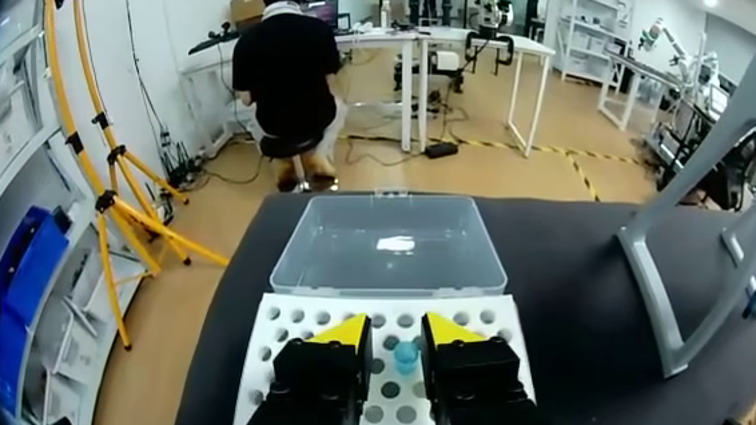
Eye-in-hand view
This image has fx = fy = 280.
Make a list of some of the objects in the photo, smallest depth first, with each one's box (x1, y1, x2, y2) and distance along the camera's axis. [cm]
clear plastic container: [271, 194, 506, 298], 22.8 cm
white desk: [337, 28, 418, 152], 124.7 cm
white desk: [417, 27, 554, 156], 127.3 cm

